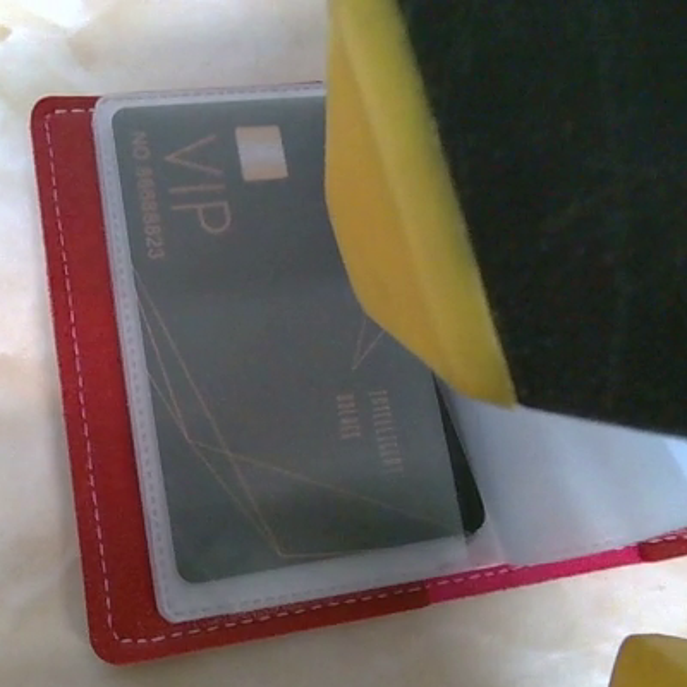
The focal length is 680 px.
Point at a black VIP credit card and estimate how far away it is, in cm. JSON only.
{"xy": [306, 442], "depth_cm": 11.5}
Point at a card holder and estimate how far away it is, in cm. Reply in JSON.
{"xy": [581, 497], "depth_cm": 10.5}
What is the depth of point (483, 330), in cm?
4.7
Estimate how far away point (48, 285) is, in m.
0.122
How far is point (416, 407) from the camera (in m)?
0.118
